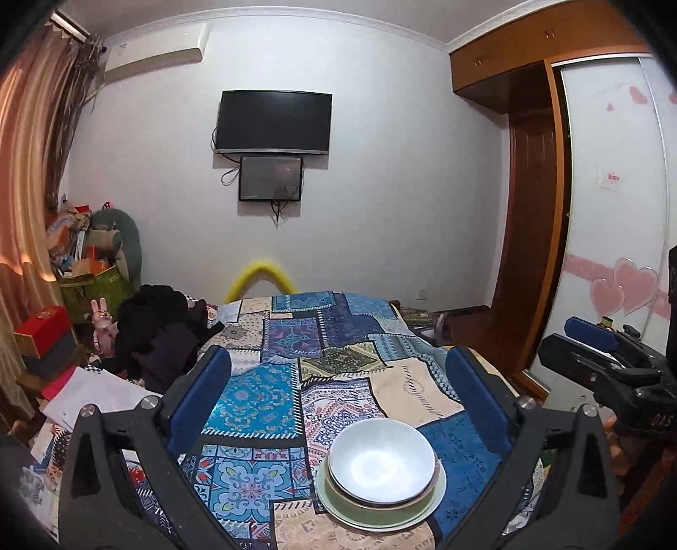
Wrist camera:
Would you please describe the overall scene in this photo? This is a bedroom seen from behind a gripper, with a stack of dishes resting on a patchwork-patterned bed cover. Screens and an air conditioner are mounted on the pale far wall, with curtains and assorted belongings on the left. On the right are wooden cabinets and a pale sliding door decorated with hearts.
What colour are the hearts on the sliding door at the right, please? The hearts on the sliding door are pink.
From this vantage point, how far off is the patchwork bedspread at (271, 398)? Answer in a sentence. The distance between the lens and the patchwork bedspread at (271, 398) is 0.50m.
closer to camera: the TV at (273, 123) or the surface at (474, 252)? Answer in a sentence. Of the TV at (273, 123) and the surface at (474, 252), nearest the camera position is the TV at (273, 123).
What distance is the white bowl at (382, 457) from the camera at? Answer in a sentence. The white bowl at (382, 457) lies at roughly 0.30m from the camera.
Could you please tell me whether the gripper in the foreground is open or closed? The gripper is open, with its two jaws spread well apart.
How far is the surface at (297, 105) from me, looking through this camera? Tell me briefly. From the lens, the surface at (297, 105) is about 1.33m away.
